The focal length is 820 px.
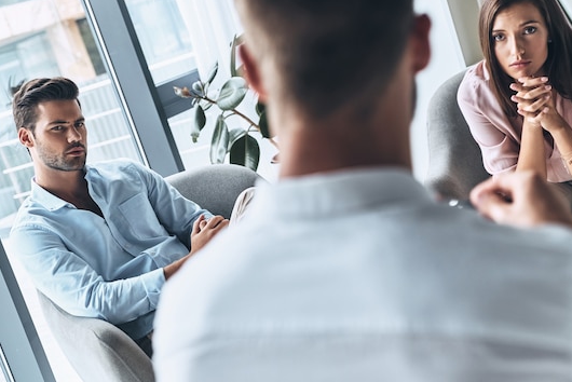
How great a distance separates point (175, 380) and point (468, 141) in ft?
7.30

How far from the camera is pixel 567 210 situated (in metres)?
0.77

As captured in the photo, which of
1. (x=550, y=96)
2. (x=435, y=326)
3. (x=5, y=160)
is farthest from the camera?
(x=5, y=160)

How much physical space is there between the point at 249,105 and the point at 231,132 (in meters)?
0.52

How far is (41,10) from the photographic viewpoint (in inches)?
149

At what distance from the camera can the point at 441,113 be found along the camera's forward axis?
9.18 feet

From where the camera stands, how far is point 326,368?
0.64 m

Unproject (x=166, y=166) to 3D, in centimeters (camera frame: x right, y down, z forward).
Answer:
(-59, -12, 409)

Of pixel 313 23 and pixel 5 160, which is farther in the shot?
pixel 5 160

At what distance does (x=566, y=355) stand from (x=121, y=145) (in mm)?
3665

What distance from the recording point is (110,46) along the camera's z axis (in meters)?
4.02

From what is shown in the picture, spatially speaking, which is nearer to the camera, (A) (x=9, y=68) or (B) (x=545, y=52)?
(B) (x=545, y=52)

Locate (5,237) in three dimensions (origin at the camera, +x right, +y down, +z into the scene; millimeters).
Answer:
(-1107, 186, 3280)

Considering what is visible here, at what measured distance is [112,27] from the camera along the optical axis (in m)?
3.97

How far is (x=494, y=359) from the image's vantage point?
1.97ft

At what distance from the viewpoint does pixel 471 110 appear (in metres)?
2.58

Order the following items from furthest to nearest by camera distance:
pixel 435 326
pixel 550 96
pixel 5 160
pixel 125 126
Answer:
pixel 125 126
pixel 5 160
pixel 550 96
pixel 435 326

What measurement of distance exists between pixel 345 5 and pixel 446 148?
6.86ft

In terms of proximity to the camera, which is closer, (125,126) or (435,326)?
(435,326)

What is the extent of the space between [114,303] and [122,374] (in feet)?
0.84

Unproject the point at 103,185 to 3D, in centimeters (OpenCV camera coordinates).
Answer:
(-63, -2, 285)

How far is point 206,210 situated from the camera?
2.96 m

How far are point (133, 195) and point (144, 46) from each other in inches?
62.9
